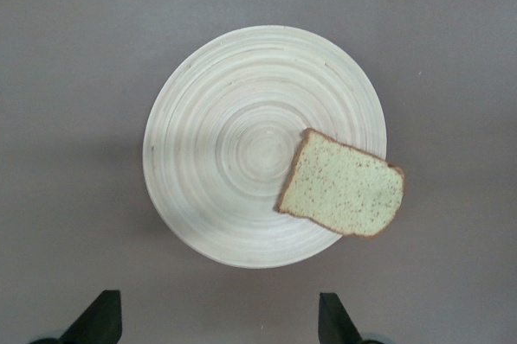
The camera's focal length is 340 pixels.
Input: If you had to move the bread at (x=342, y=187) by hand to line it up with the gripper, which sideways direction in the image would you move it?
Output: left
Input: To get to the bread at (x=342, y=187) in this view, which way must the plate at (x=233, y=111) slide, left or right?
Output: right
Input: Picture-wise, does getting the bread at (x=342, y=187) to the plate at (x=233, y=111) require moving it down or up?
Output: up
